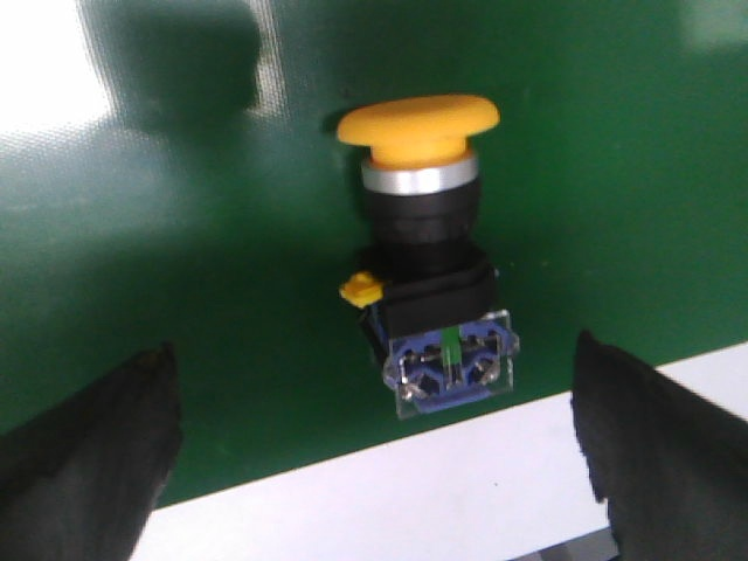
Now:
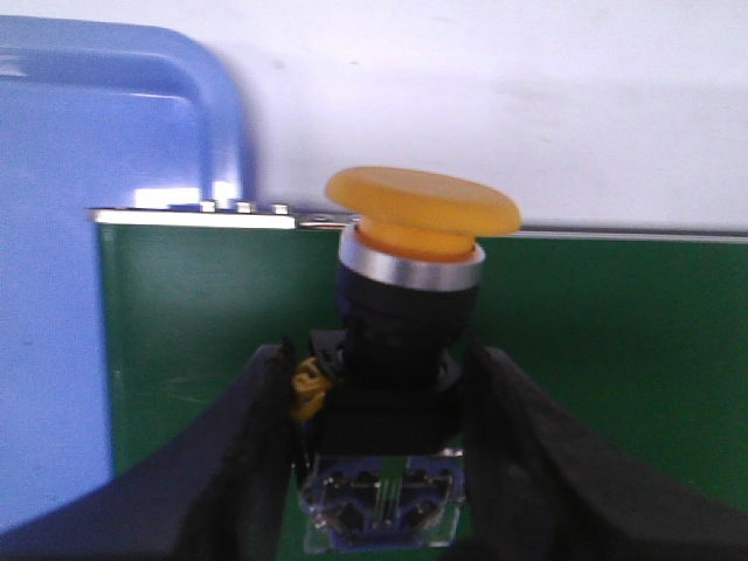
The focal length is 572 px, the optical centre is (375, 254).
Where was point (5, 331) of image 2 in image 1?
out of view
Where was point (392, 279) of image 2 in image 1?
moved
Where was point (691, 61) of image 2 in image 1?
out of view
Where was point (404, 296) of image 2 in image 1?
moved
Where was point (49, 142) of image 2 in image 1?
out of view
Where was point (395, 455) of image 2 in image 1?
moved
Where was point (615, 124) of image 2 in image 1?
out of view
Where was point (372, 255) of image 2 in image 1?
moved
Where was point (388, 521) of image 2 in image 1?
moved
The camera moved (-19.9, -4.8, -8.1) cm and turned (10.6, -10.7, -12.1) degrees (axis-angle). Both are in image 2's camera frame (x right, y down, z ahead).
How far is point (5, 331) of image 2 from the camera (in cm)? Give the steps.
In image 1: out of view, so can't triangulate
Depth by eye ≈ 28.5 cm
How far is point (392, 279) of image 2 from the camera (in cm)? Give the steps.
In image 1: it moved, so can't triangulate
Depth by eye ≈ 11.0 cm
